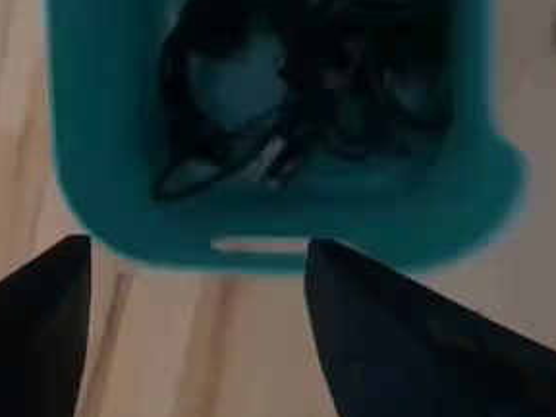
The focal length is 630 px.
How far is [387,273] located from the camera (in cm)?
9.6

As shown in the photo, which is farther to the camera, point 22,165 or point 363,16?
point 22,165

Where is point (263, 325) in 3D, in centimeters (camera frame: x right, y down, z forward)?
(-1.0, 6.9, 38.6)

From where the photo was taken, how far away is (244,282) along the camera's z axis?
383 mm

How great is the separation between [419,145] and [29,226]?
0.800 ft

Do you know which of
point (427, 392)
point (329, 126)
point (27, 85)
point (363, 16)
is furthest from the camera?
point (27, 85)

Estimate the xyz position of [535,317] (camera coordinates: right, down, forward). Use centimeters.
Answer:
(13.5, 5.7, 37.2)

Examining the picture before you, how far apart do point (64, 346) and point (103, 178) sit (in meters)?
0.222

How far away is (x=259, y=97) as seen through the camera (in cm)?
36.3

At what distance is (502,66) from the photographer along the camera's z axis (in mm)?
356

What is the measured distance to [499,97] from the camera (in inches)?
14.10

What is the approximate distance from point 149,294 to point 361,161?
0.152m

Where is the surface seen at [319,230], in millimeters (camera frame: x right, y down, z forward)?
(19, 10, 315)

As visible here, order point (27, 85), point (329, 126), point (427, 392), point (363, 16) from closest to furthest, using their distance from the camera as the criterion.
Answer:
point (427, 392) → point (363, 16) → point (329, 126) → point (27, 85)

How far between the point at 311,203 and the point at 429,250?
10.3 centimetres

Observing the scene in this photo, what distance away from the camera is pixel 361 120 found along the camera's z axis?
0.350 metres

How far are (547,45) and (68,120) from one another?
0.822ft

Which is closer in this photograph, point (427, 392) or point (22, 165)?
point (427, 392)

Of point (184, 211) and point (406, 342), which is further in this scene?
point (184, 211)

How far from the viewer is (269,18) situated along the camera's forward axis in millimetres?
336

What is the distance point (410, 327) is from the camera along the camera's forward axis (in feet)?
0.260

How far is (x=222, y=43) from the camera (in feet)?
1.139
